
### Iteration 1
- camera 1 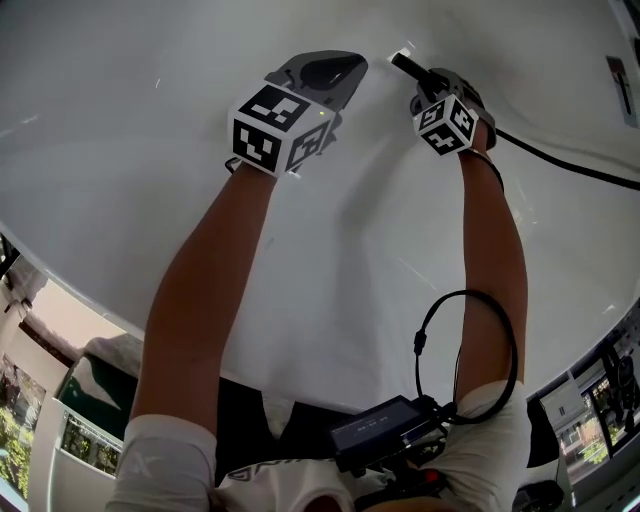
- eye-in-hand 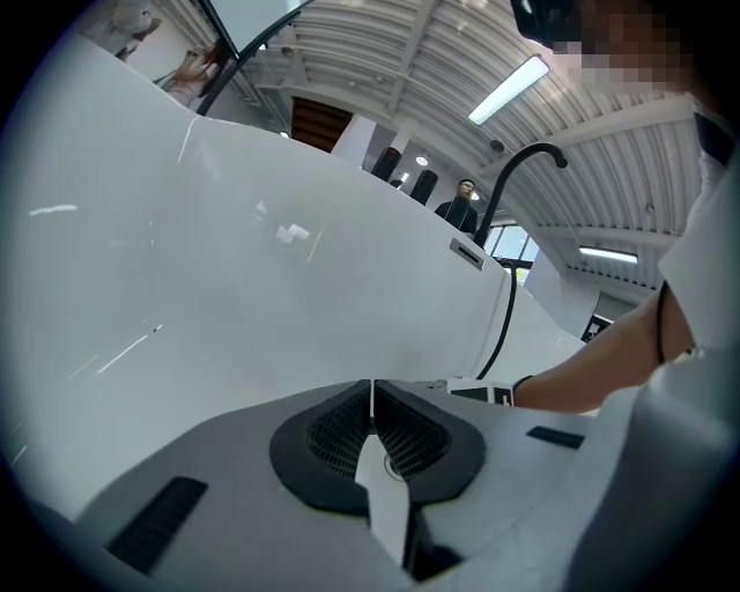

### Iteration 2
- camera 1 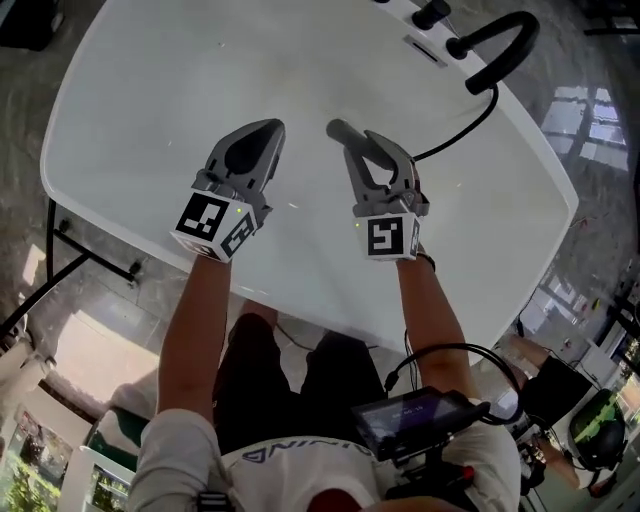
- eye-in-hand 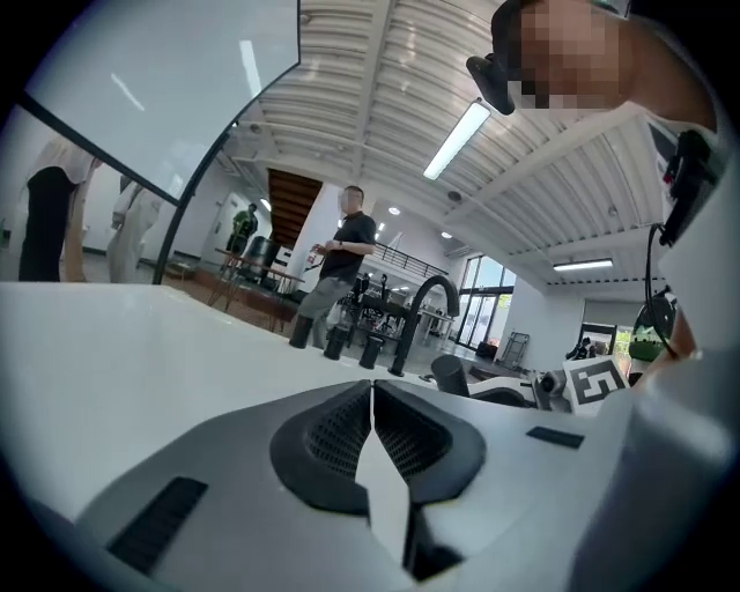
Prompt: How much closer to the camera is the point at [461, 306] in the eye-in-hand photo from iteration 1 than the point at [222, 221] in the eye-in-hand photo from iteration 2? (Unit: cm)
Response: 313.6 cm

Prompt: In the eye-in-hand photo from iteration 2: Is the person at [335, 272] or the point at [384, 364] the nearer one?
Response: the person at [335, 272]

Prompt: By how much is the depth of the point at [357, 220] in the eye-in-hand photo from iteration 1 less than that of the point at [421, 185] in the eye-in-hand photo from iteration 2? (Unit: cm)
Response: 234.9 cm

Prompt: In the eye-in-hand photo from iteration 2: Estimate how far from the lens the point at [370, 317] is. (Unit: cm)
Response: 329.0 cm

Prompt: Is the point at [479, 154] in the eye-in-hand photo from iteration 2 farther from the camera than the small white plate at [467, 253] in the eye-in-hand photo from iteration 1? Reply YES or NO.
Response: YES

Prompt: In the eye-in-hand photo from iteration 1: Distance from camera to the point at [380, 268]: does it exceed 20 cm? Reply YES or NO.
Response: YES

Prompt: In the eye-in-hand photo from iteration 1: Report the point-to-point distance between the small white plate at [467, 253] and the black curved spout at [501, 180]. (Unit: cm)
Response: 23.6 cm

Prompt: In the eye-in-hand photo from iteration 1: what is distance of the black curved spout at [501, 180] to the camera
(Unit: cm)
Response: 35.0 cm

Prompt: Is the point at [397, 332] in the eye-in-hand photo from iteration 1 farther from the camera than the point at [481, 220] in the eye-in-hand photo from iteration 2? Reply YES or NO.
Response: NO

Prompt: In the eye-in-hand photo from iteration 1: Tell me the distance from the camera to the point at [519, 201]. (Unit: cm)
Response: 269.6 cm

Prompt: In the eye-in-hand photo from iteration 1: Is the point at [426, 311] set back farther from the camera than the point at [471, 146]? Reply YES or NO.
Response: NO

